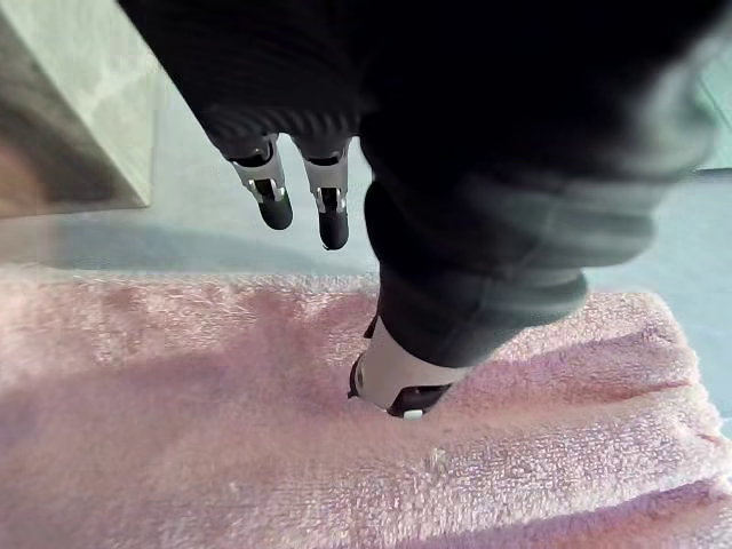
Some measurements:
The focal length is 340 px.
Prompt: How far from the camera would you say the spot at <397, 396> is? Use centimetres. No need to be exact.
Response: 10 centimetres.

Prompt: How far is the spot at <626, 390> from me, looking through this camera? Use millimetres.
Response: 166 millimetres.

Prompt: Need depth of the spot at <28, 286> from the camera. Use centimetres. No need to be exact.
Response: 16 centimetres.

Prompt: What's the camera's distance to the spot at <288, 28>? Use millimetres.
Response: 62 millimetres.

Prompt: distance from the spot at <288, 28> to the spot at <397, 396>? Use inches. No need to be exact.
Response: 4 inches.

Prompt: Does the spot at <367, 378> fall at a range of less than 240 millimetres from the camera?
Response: Yes.

